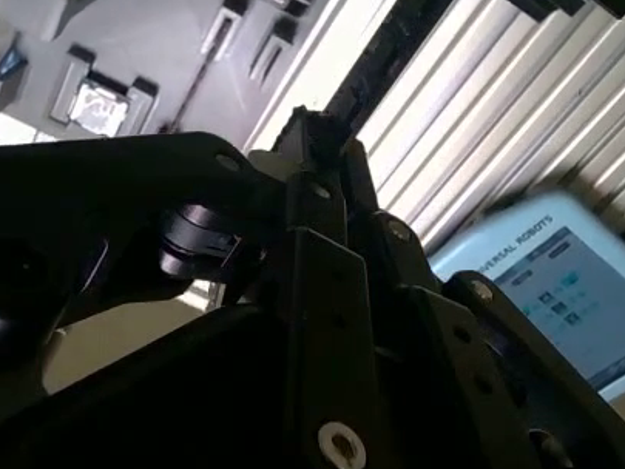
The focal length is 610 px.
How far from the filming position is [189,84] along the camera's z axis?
41.7 centimetres

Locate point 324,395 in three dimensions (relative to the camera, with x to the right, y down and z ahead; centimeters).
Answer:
(0.1, 1.8, 7.0)

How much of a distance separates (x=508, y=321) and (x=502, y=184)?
0.38m

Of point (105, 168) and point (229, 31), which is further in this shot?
point (229, 31)

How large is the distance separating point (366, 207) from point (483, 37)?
314mm

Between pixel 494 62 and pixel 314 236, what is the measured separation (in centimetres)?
35.6

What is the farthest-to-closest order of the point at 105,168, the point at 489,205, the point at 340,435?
the point at 489,205 > the point at 105,168 > the point at 340,435

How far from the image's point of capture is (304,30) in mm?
396

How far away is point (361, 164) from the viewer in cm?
14.6

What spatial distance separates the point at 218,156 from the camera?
0.11 metres

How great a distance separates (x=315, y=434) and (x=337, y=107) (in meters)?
0.11

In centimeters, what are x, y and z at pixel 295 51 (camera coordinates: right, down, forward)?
(-1.2, -12.5, 40.7)

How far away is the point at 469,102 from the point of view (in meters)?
0.43

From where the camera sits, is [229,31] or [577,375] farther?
[229,31]

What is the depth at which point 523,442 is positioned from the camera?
0.08m

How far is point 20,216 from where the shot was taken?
0.250 feet

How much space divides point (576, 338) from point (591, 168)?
14.7 cm

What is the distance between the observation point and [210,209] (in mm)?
103

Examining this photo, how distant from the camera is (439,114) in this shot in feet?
1.43

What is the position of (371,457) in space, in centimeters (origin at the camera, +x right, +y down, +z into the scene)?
(0.6, 2.3, 6.6)

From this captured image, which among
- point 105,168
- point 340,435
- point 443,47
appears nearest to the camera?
point 340,435

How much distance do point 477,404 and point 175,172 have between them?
0.06m

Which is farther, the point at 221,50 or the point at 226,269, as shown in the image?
the point at 221,50
